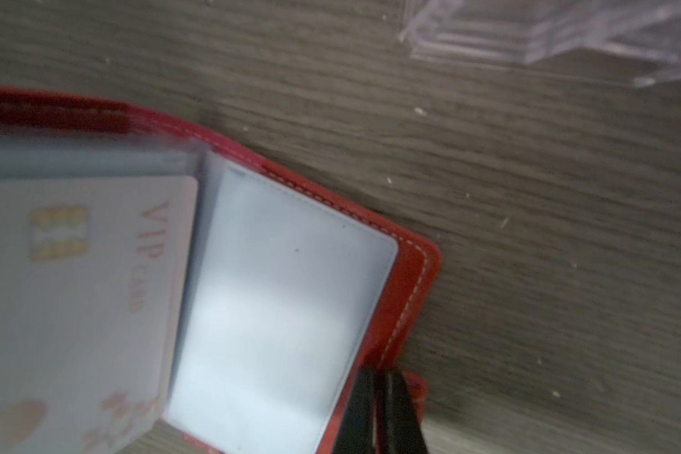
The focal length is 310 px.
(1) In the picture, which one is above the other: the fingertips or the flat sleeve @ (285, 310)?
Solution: The flat sleeve @ (285, 310) appears above the fingertips in the picture.
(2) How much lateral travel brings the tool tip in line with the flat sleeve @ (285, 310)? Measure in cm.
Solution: Approximately 3.0cm to the left.
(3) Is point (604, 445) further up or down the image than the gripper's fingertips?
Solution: Point (604, 445) is further down in the image.
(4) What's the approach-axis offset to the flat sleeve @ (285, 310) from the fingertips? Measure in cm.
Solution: Approximately 1.2cm.
